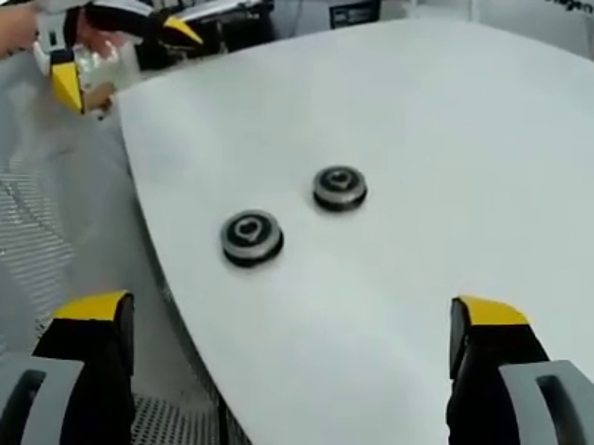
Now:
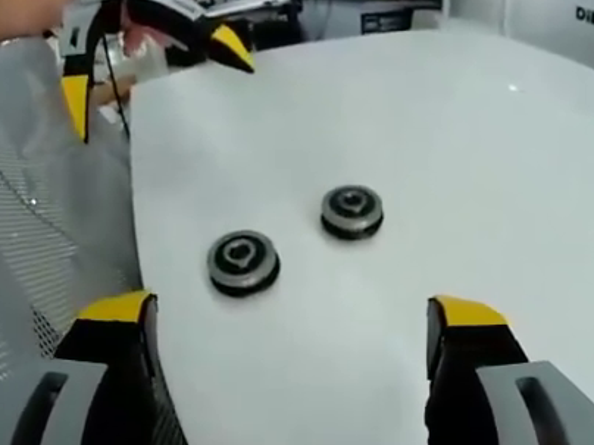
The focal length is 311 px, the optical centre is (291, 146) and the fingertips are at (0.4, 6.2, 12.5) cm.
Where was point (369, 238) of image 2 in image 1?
[356, 209]
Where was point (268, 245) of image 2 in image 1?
[272, 222]
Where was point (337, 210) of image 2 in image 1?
[327, 187]
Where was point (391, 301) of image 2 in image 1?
[385, 268]
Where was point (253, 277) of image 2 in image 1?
[261, 249]
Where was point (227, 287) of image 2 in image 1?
[239, 258]
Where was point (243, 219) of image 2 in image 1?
[244, 199]
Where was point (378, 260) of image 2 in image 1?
[367, 231]
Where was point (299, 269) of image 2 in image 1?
[299, 239]
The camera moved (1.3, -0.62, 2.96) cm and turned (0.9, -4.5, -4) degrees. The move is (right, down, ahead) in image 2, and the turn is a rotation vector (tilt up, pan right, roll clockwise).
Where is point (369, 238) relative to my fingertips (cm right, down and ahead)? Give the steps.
Match in image 1: (356, 209)
Lens distortion: too large to triangulate
Depth ≈ 20.2 cm
Right of the camera ≈ 5.3 cm
Down from the camera ≈ 6.3 cm
From the fingertips = (right, down, depth) - fingertips = (5.3, 6.3, 20.2) - (0.4, 6.2, 12.5) = (4.9, 0.1, 7.7) cm
Between the fingers? no
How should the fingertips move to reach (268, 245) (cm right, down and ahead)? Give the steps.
Match in image 1: (272, 222)
Lens distortion: small
Corrected for the turn = (272, 222) rotated by (-0.9, 4.5, 4) degrees = (291, 226)
Shift in x = 291 - 268 = 23 px
Pixels from centre = 291 - 291 = 0 px
Depth = (focal length * move right - pixels from centre * move ahead) / shift = (311 * 1.3 - 0 * 2.96) / 23 = (404.3 - 0) / 23 = 404.3 / 23 = 17.6 cm
Right of the camera ≈ -1.4 cm
Down from the camera ≈ 5.9 cm
From the fingertips = (right, down, depth) - fingertips = (-1.4, 5.9, 17.6) - (0.4, 6.2, 12.5) = (-1.8, -0.3, 5.1) cm
Between the fingers? no
